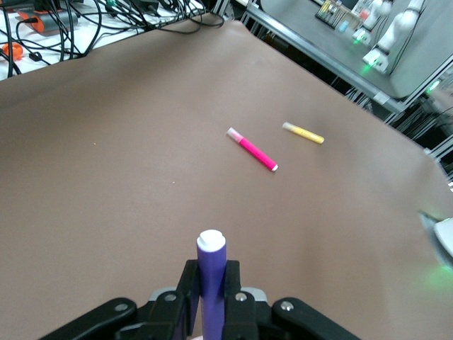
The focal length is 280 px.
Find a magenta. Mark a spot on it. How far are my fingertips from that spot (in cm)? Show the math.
Where the fingertips would meet: at (211, 276), depth ≈ 16.4 cm
Magenta: at (251, 149), depth ≈ 55.5 cm
Ahead = object depth - fingertip depth = 55.5 - 16.4 = 39.1 cm
Right of the fingertips ≈ 5.7 cm
Down from the fingertips ≈ -11.1 cm
Straight-line distance = √(ahead² + right² + down²) = √(39.1² + 5.7² + (-11.1)²) = 41.0 cm
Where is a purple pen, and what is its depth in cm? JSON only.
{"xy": [211, 272], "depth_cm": 14.4}
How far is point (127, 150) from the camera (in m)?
0.428
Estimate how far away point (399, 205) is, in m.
0.723
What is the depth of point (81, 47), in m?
0.545
